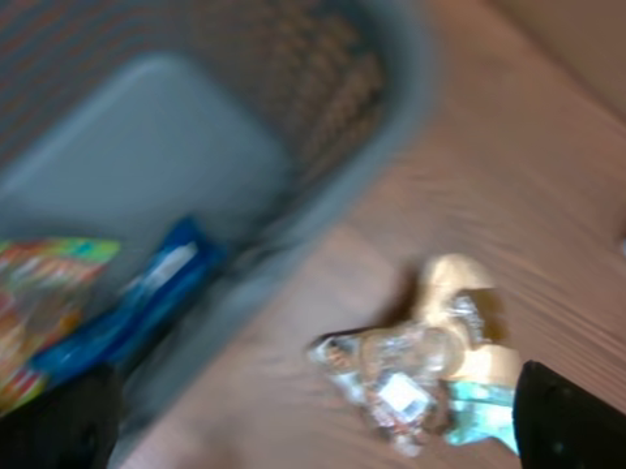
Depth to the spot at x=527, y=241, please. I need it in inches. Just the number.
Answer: 21.0
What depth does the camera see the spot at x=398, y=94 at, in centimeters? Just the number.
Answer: 24.9
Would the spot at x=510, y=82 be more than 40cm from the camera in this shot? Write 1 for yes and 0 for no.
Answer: 1
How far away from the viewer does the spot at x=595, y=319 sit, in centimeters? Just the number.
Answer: 53.4
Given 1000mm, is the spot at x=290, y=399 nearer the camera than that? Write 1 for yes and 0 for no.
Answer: 1
